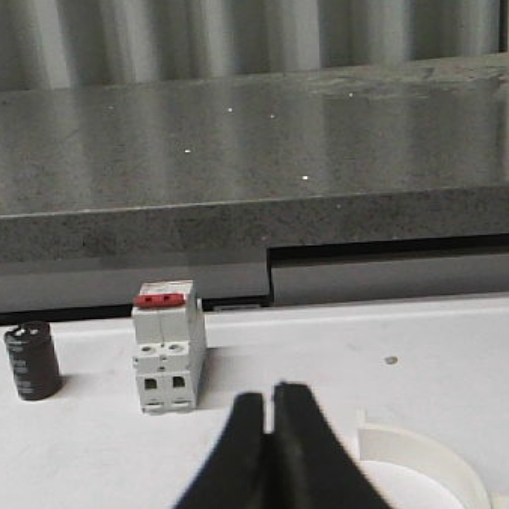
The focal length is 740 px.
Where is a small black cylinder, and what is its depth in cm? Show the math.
Position in the image: (27, 342)
Edge pixels: (24, 323), (41, 398)
Size in the image = sqrt((41 - 24)^2 + (398 - 323)^2) = 77 px
Actual size: about 5.2 cm
Depth = focal length * actual size / size in the image = 740 * 5.2 / 77 = 50.0 cm
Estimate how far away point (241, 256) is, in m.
0.59
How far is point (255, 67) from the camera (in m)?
1.14
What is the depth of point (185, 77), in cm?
116.3
